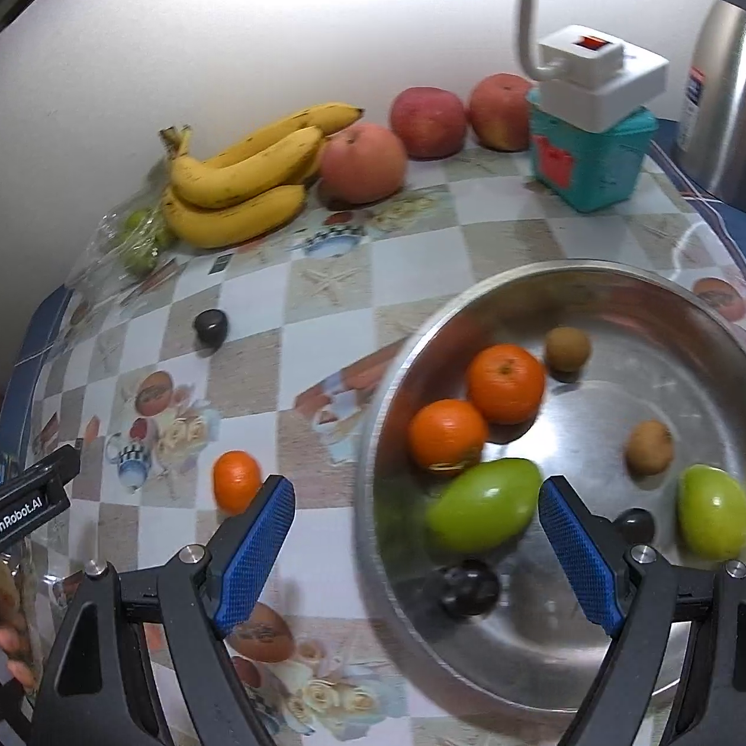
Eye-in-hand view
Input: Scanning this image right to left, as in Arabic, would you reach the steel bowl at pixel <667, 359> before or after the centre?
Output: before
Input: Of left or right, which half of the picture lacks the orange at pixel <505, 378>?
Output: left
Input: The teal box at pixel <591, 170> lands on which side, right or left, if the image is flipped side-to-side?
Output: left
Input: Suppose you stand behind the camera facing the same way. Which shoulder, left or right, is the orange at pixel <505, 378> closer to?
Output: right
